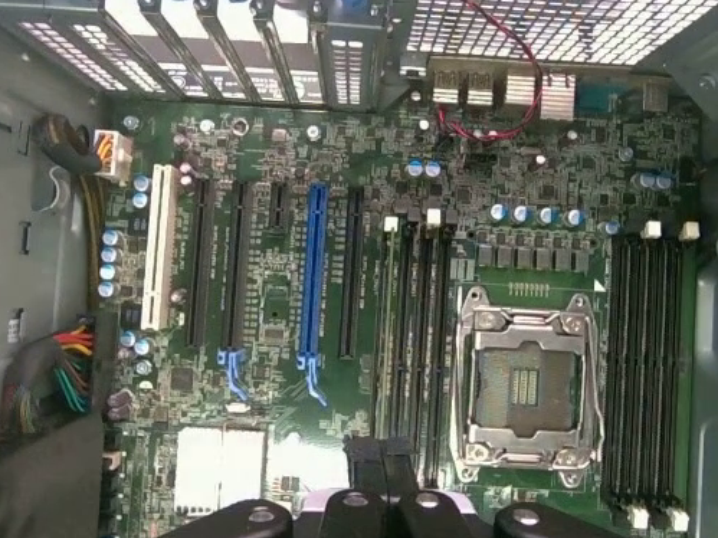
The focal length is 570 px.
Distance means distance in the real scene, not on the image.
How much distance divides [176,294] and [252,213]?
0.06 meters

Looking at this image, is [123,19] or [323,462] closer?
[123,19]

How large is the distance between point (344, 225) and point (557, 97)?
0.13 metres

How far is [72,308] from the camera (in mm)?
288

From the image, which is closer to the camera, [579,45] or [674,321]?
[579,45]

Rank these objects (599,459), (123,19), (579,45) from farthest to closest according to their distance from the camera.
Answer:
(599,459)
(579,45)
(123,19)

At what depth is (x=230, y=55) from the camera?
0.775 feet

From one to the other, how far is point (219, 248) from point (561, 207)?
186mm

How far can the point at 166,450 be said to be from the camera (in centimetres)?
30.3

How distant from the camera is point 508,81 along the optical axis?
0.912 feet

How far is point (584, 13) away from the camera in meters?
0.22

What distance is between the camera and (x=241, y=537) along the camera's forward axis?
8.6 centimetres

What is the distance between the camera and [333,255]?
1.001 ft

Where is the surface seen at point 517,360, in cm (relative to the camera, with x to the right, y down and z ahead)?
(8.4, 4.8, 30.3)

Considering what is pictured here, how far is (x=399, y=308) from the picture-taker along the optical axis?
30.3 centimetres

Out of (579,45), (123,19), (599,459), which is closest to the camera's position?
(123,19)

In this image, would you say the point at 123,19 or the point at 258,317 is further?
the point at 258,317

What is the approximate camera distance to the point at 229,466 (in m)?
0.30

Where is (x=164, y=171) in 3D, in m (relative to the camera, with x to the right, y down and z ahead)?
(-0.102, -0.051, 0.293)

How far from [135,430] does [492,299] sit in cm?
20.3

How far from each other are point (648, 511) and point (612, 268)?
0.12 meters

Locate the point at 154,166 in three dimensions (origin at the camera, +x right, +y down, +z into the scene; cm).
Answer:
(-10.6, -5.3, 29.0)
